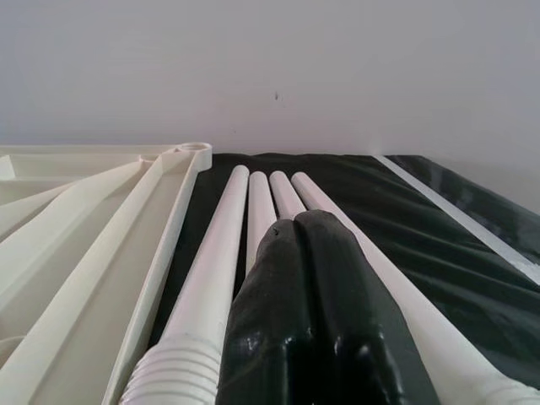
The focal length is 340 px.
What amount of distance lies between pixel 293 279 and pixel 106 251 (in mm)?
263

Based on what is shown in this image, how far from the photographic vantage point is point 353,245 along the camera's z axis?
7.1 cm

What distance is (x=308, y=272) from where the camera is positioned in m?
0.070

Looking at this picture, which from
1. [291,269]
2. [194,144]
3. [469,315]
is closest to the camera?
[291,269]

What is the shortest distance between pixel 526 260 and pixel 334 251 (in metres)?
0.340

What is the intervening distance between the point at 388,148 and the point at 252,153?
23.9 centimetres

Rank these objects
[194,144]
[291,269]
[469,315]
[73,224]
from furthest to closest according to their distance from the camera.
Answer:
[194,144] > [73,224] > [469,315] > [291,269]

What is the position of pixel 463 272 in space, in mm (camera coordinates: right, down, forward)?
(165, 64, 288)

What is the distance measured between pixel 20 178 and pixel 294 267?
0.502m

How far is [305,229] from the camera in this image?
79 millimetres

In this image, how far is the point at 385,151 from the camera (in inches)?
23.59

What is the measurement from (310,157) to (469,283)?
1.100 feet

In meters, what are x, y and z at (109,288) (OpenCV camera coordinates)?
(-0.116, 0.066, 0.247)

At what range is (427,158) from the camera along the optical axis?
1.997 feet

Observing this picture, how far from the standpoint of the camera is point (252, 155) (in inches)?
22.00

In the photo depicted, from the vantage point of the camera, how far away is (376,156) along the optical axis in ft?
1.957

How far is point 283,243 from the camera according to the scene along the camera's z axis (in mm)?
76

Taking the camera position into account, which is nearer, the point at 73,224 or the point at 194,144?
the point at 73,224

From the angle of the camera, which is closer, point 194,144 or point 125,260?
point 125,260

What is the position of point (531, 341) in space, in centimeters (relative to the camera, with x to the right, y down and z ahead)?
(16.6, 9.1, 21.6)

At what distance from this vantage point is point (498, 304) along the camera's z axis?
0.819ft
